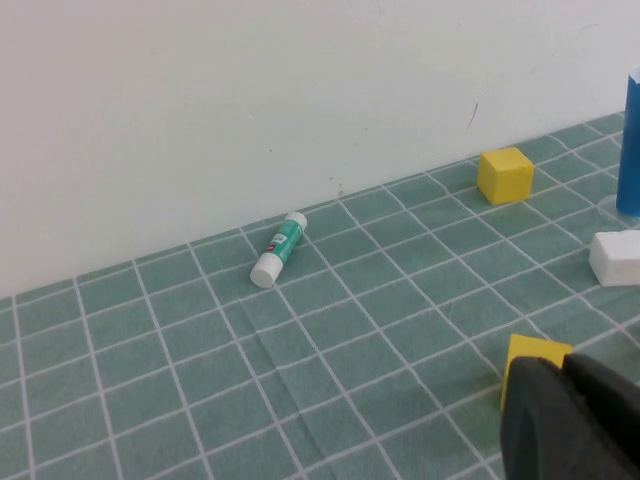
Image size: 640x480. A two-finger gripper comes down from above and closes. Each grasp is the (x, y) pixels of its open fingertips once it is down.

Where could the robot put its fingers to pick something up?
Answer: [[467, 193], [539, 181]]

